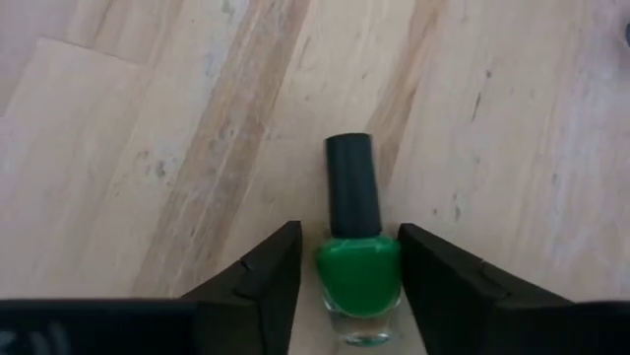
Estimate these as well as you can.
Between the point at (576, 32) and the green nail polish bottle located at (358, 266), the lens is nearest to the green nail polish bottle located at (358, 266).
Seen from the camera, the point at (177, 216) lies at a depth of 10.7 cm.
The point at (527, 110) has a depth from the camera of 11.1 cm.
